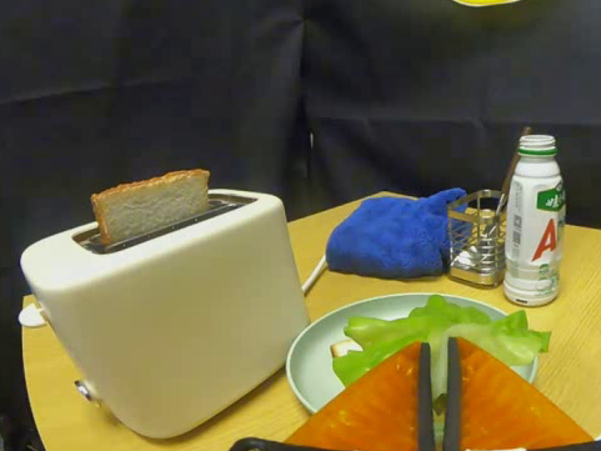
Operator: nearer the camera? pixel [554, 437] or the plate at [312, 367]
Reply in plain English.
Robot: Pixel [554, 437].
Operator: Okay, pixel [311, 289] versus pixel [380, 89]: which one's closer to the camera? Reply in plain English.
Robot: Pixel [311, 289].
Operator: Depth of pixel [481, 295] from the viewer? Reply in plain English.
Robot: I'd say 17.4 inches.
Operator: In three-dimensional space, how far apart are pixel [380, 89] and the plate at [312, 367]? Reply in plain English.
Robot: It comes to 31.2 inches.
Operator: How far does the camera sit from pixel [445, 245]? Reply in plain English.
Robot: About 19.7 inches.
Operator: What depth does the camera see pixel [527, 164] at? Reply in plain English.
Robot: Close to 13.9 inches.
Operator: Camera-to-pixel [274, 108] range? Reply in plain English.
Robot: Estimated at 44.6 inches.
